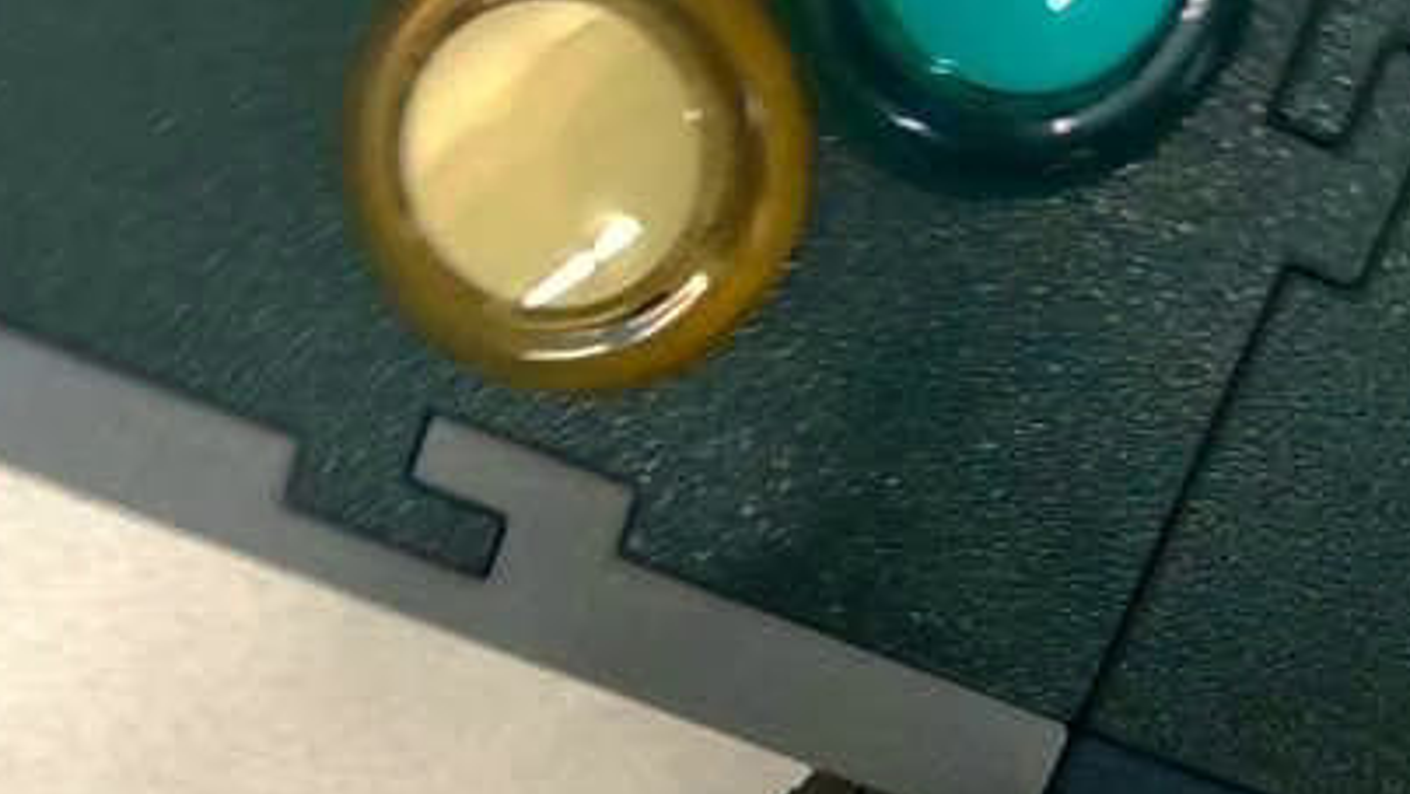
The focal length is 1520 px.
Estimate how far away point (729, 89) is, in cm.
10.4
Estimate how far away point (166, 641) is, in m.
0.211
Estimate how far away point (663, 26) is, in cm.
10.3
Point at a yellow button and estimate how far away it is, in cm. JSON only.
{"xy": [582, 134], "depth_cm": 10.4}
